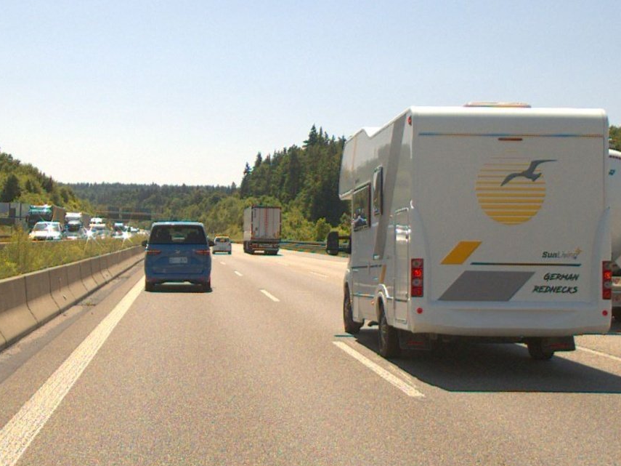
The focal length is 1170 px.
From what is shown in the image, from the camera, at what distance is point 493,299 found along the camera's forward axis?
12.3 metres

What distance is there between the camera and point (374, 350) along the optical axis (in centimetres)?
1588

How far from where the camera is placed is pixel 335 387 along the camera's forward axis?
470 inches

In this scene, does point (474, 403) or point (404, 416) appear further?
point (474, 403)

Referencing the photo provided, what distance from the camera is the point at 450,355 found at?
13142mm

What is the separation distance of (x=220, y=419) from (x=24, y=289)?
9.81 metres

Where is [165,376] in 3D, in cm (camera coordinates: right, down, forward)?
(-155, 146, 1241)

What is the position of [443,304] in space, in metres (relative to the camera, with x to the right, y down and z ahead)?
(1.34, 0.70, 12.13)

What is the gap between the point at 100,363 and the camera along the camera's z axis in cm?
1352

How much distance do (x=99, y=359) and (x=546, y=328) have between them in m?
5.25

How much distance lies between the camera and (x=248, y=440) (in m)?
8.63

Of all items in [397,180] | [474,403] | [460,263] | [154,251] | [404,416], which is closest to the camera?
[404,416]

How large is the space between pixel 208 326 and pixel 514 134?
8.34 metres

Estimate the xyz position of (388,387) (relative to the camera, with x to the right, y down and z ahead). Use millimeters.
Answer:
(781, 1490, 12029)

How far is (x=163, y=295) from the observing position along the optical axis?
28391 mm

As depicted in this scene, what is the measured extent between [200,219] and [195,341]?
50.5 ft

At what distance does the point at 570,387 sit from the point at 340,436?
4109mm

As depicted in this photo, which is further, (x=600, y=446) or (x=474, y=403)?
(x=474, y=403)

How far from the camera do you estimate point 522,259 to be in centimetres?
1236

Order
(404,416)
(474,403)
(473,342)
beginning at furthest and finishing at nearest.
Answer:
(473,342) > (474,403) > (404,416)

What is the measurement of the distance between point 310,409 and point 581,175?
4.05m

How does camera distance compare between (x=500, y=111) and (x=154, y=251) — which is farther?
(x=154, y=251)

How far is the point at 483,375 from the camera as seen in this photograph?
13346mm
